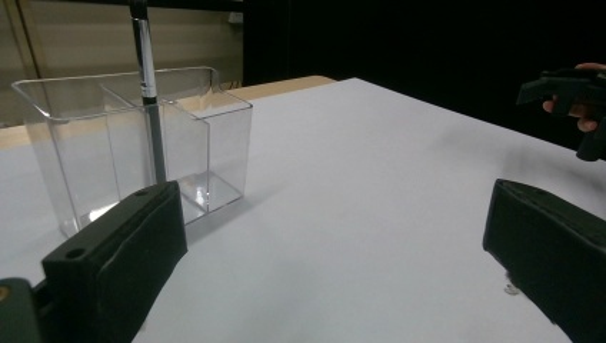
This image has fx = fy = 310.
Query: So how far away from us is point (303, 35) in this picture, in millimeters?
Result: 1576 millimeters
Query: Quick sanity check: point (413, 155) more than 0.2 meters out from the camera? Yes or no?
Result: Yes
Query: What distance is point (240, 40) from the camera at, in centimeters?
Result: 194.9 centimeters
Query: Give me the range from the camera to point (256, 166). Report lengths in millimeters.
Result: 328 millimeters
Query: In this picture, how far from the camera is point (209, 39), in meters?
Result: 1.757 meters
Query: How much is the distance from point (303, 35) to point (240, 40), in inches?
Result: 22.0 inches
